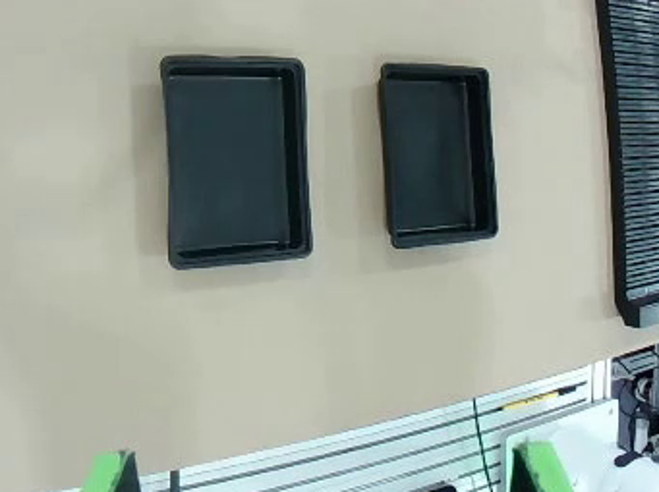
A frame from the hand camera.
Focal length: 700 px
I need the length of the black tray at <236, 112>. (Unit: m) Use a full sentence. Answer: Physically, the black tray at <236, 112> is about 0.188 m in length.
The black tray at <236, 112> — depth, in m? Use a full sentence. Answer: The estimated depth of the black tray at <236, 112> from the camera is 0.651 m.
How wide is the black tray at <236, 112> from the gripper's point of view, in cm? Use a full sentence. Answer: The real width of the black tray at <236, 112> is roughly 12.8 cm.
